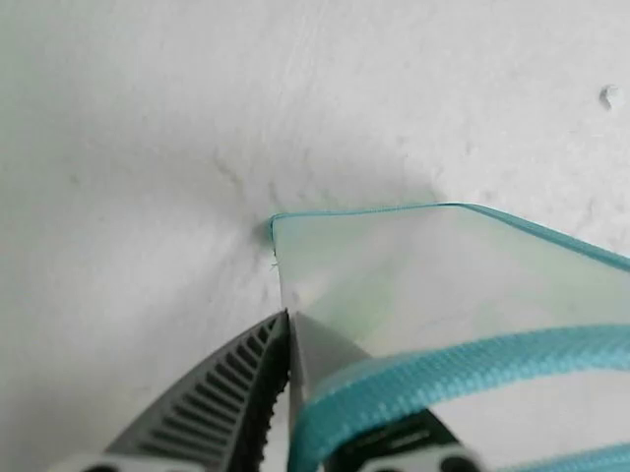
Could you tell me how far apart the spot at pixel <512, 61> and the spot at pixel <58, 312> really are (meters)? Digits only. 0.324
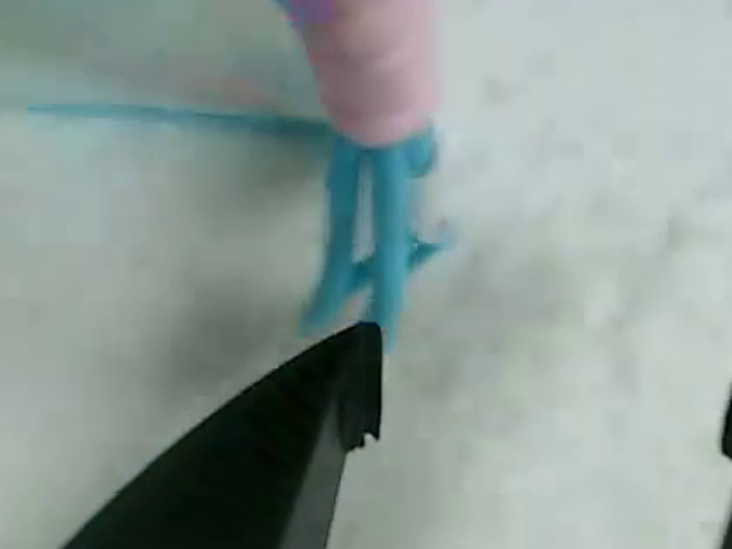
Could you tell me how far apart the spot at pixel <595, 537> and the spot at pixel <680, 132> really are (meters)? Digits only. 0.109
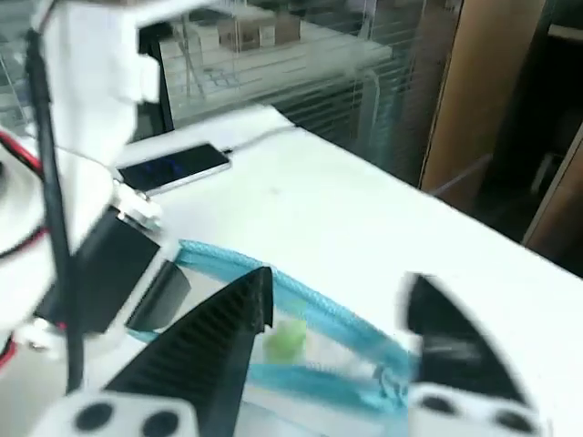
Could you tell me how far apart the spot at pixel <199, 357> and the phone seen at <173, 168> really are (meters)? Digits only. 0.493
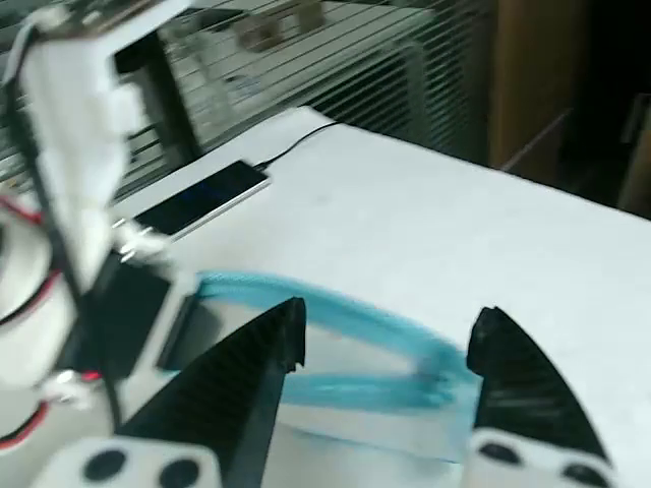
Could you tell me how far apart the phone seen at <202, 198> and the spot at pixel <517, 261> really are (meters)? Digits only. 0.367
